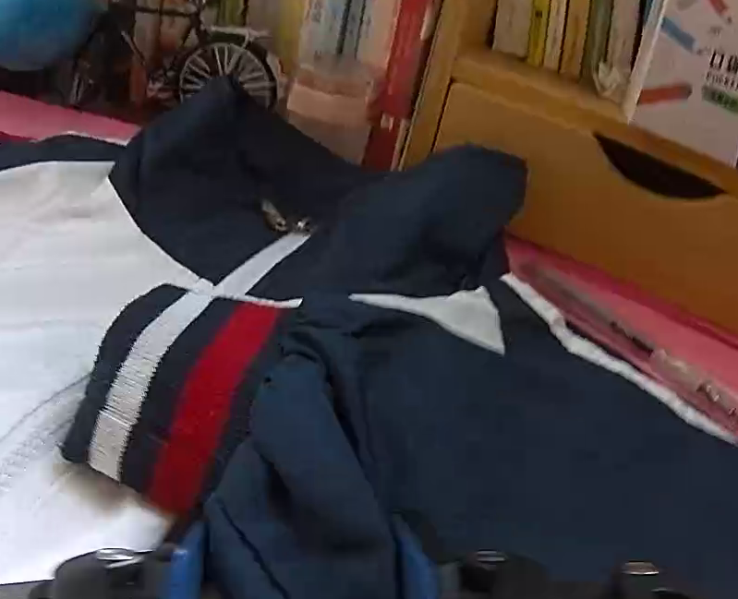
Of pixel (653, 475) and pixel (264, 126), the more remote from the camera is pixel (264, 126).
In this image, the depth of pixel (604, 371) is roughly 255 mm.
Looking at pixel (82, 50) and pixel (658, 434), what sits nearer the lens is pixel (658, 434).
The distance between the lens and pixel (340, 149) is 381 mm.
Pixel (82, 50) and pixel (604, 371) are 368 mm apart.
The camera's distance to pixel (617, 431) comes out to 223 mm.
